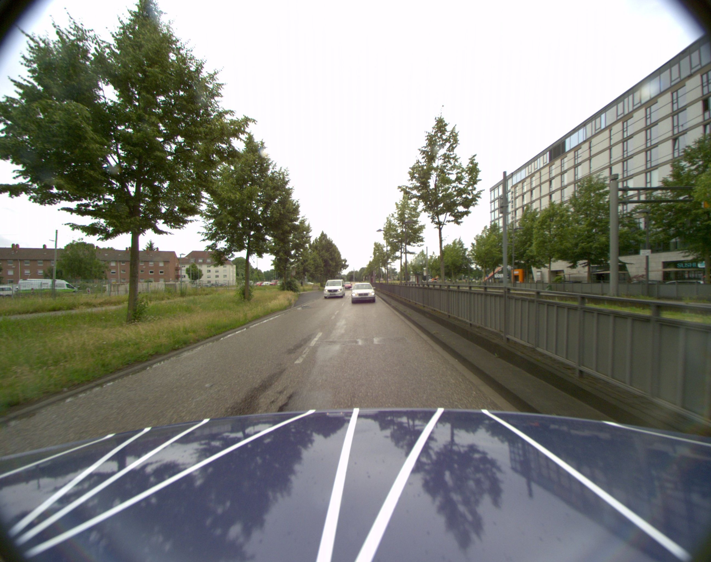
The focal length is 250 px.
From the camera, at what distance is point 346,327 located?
30.0 ft

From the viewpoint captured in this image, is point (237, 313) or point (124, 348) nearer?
point (124, 348)

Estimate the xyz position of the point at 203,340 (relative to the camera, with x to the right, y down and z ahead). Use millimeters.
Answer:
(-4435, 1642, 7203)

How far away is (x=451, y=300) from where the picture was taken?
682 cm

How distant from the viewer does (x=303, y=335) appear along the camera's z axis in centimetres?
822

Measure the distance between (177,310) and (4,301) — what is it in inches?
385

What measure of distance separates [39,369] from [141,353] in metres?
1.45

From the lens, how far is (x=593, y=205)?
26.8 m

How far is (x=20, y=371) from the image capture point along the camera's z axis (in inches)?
174

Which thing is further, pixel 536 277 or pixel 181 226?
pixel 536 277

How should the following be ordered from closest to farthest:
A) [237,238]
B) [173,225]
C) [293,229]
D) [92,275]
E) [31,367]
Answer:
1. [31,367]
2. [173,225]
3. [293,229]
4. [237,238]
5. [92,275]

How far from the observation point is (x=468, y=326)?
5.69 m

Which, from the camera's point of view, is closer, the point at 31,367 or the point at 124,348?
the point at 31,367

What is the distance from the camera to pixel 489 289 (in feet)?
93.9

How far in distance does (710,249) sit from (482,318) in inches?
1103

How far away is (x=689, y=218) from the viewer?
18521 mm

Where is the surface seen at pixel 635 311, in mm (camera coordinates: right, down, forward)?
(11877, 1169, 10626)

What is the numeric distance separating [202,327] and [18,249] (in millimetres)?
117826

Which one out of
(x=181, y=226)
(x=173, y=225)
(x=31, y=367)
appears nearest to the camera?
(x=31, y=367)

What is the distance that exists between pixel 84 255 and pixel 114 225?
7757cm

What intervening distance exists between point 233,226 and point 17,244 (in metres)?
110

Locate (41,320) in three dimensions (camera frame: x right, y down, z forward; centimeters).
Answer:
(-1193, 140, 945)

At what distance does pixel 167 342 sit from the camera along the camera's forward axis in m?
6.71
